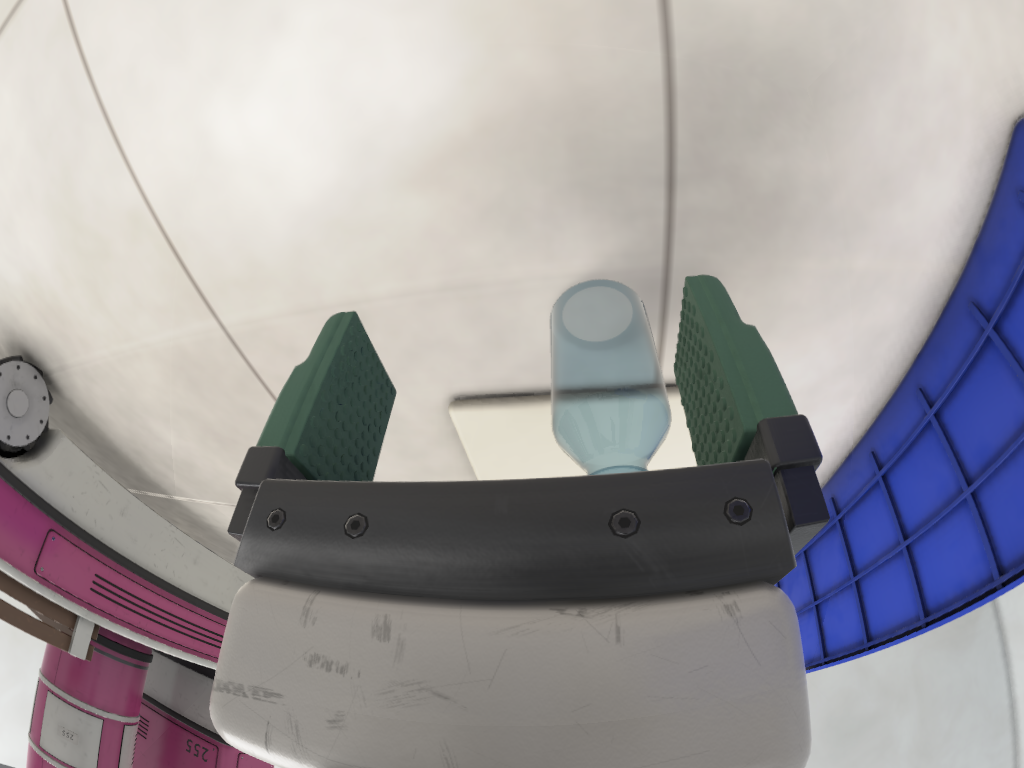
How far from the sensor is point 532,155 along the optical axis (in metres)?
0.180

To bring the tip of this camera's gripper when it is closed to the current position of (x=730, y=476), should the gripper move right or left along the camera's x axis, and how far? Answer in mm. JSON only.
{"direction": "right", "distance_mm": 31}

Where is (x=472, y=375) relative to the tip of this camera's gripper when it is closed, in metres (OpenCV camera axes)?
(-0.030, 0.008, 0.162)

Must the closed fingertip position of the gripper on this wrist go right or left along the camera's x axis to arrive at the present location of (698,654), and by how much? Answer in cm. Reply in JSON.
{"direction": "right", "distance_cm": 2.1}

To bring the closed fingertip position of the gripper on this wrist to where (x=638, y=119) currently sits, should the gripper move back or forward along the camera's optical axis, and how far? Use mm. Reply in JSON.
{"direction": "forward", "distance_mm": 32}

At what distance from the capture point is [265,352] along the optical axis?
0.936 ft

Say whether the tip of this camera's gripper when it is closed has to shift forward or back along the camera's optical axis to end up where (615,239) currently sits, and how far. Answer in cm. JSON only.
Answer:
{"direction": "forward", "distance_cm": 8.0}

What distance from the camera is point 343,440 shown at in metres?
0.111

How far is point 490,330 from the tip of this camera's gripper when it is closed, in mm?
134

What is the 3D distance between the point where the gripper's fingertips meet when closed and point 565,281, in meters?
0.113

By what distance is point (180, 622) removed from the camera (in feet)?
1.583

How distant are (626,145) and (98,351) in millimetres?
483

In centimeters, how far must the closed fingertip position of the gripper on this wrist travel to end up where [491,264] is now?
11.0

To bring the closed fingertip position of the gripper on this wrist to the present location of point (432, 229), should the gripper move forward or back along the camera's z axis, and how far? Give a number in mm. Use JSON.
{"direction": "forward", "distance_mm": 81}

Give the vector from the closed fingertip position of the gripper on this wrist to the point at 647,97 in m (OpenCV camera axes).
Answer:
(0.056, -0.111, 0.024)

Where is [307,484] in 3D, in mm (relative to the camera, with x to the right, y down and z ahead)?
(-38, 19, 74)

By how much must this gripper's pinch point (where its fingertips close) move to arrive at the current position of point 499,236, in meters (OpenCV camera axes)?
(-0.009, -0.062, 0.083)

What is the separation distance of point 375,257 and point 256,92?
11.3 cm

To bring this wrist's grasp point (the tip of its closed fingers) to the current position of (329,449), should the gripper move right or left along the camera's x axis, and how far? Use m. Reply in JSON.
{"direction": "left", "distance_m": 0.050}
